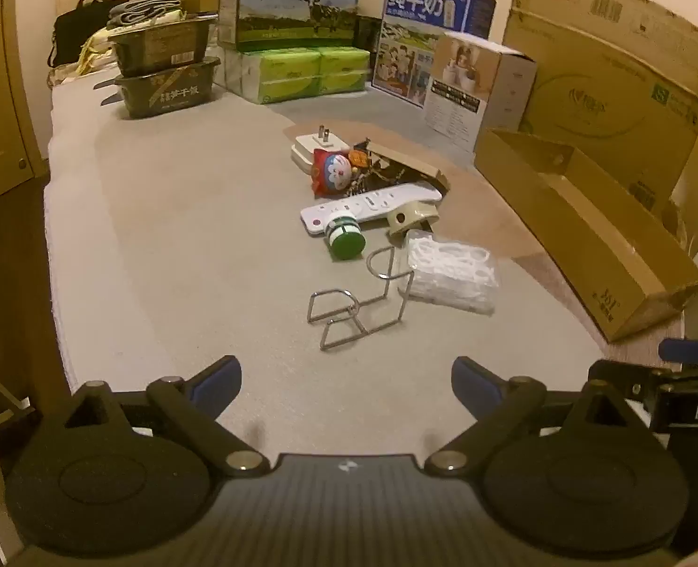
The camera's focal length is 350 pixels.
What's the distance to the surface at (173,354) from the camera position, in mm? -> around 220 mm
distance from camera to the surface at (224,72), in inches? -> around 23.5 in
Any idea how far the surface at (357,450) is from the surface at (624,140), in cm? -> around 60.4 cm
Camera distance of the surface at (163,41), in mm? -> around 424 mm
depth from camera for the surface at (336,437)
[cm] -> around 19.9 cm
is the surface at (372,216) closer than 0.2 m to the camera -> no
